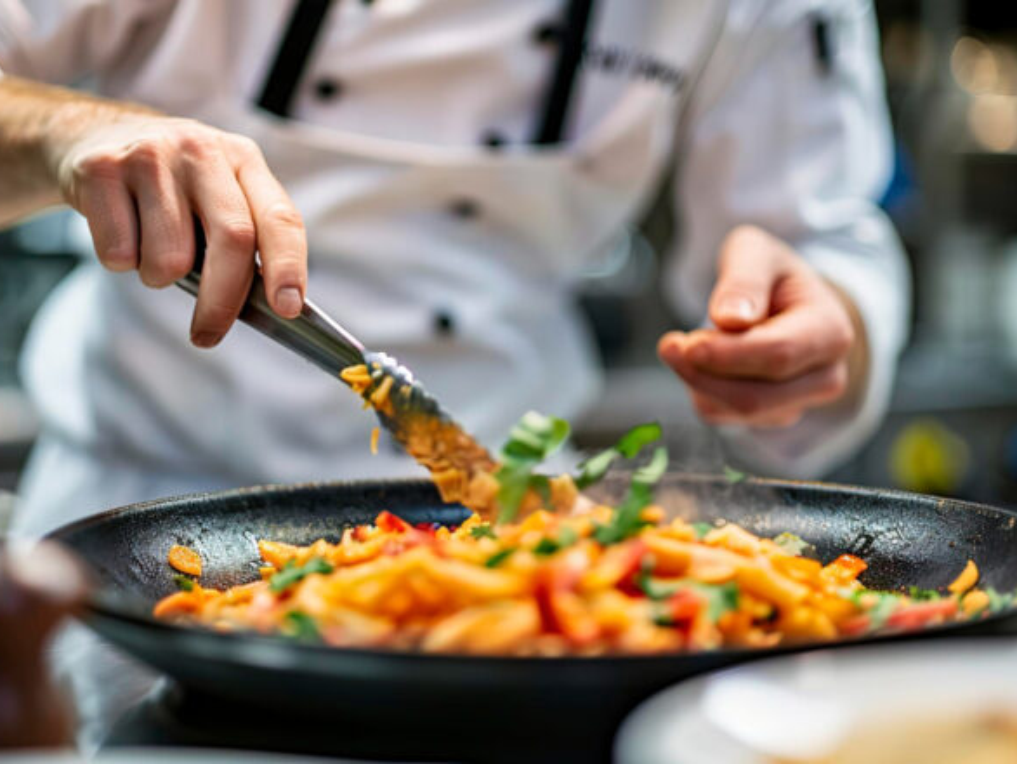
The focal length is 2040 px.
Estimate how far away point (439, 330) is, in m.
1.07
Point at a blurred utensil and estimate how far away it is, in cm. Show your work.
Location: (344, 355)
Opposite edges: (195, 247), (483, 452)
Span in pixels = sqrt((483 - 195)^2 + (452 - 247)^2) = 354 px
Physical span ≈ 12.8 cm
Distance from the camera = focal length * physical span / span in pixels = 2040 * 12.8 / 354 = 73.8 cm
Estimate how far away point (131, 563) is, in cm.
70.4
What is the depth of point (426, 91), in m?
1.09
